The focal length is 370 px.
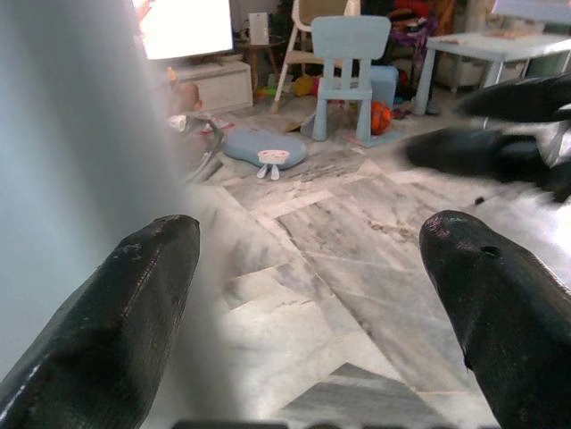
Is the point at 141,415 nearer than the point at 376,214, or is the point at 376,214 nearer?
the point at 141,415

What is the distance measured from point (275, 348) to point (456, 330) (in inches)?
38.26

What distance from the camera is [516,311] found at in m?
0.065

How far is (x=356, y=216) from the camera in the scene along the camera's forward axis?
1463 mm

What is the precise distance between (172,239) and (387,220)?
4.663 ft

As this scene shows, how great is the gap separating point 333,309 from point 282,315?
152 millimetres

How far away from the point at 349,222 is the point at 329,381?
66.1 centimetres

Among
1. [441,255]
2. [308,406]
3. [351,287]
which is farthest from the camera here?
[351,287]

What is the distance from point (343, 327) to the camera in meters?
1.039

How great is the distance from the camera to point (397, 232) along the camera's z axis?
4.512ft

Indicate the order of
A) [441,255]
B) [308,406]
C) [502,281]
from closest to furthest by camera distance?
[502,281] → [441,255] → [308,406]

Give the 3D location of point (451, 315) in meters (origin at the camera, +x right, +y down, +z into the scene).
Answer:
(0.039, 0.024, 0.086)

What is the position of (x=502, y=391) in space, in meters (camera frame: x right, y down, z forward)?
(0.041, 0.033, 0.069)

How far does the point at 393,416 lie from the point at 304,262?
0.546 m

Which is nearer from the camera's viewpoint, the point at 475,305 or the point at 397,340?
the point at 475,305

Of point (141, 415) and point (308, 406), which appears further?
point (308, 406)

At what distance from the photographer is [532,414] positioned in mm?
63

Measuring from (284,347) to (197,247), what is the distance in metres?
0.957

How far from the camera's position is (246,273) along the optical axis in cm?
122.2

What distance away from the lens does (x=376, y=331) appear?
102.4 cm

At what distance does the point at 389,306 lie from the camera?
3.590 ft

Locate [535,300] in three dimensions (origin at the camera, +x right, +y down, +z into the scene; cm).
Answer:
(4.2, 1.5, 6.2)

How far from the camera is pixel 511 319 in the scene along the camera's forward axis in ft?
0.215
